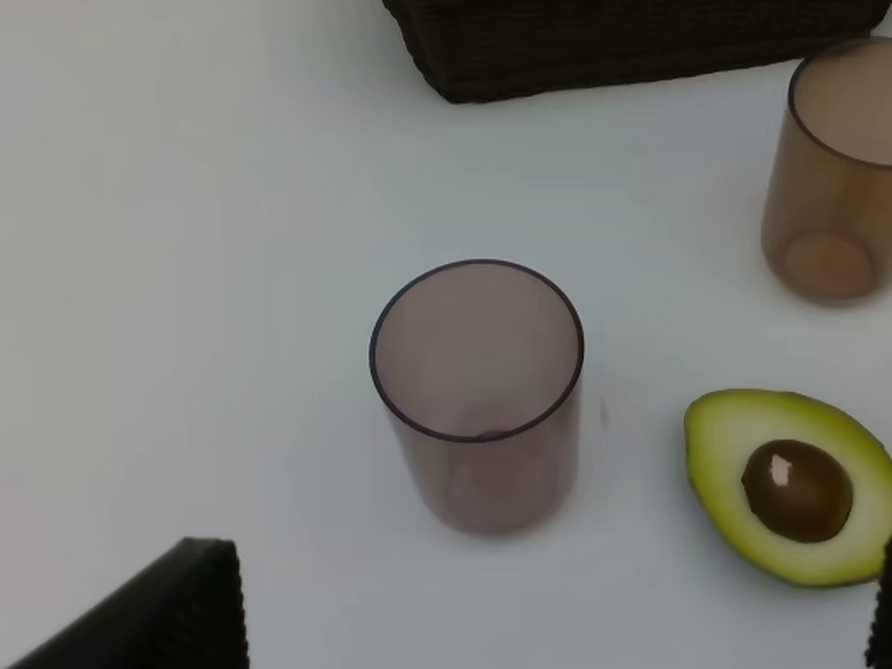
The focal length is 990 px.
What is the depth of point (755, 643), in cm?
37.3
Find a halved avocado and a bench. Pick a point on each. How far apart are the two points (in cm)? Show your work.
Halved avocado: at (799, 484), depth ≈ 35.6 cm
Bench: at (213, 254), depth ≈ 48.1 cm
Gap in the image plane ≈ 26.2 cm
Depth gap = 48.1 - 35.6 = 12.5 cm
Straight-line distance = √(gap in the image plane² + depth gap²) = √(26.2² + 12.5²) = 29.0 cm
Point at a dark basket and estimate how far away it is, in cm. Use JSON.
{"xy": [623, 0], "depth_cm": 47.9}
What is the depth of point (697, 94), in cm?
52.8
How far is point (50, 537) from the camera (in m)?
0.406
